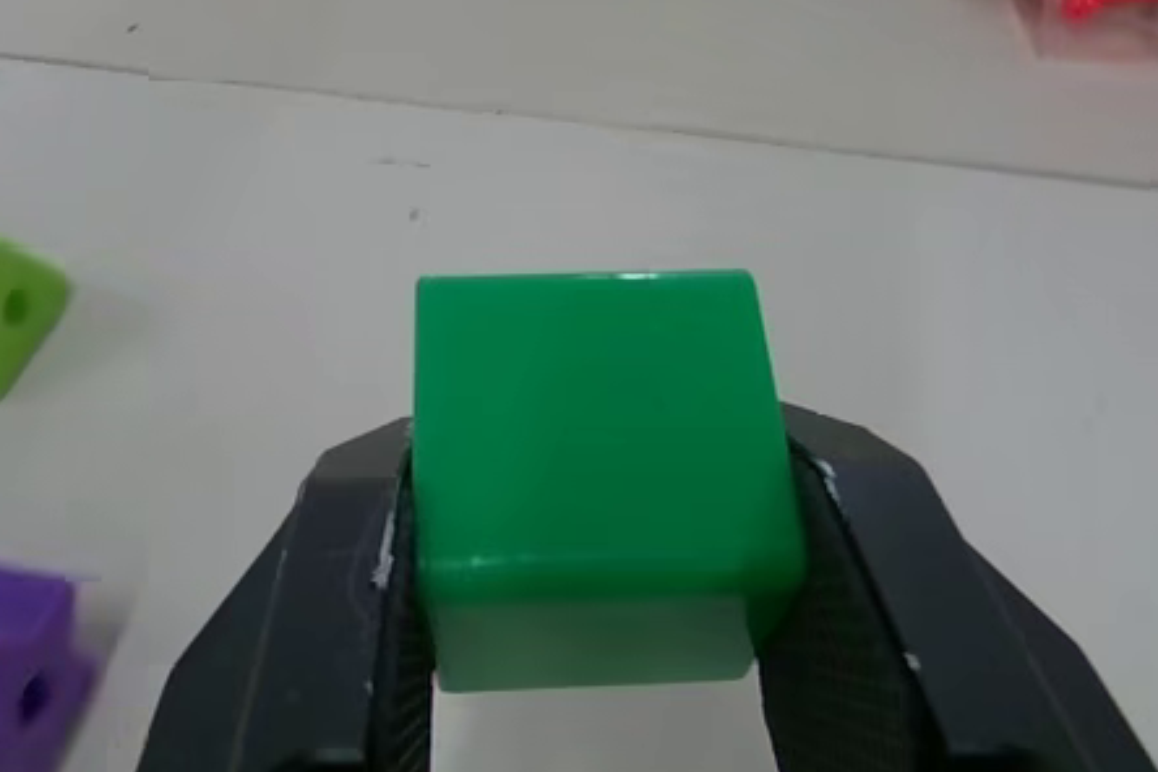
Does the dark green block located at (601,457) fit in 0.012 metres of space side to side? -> no
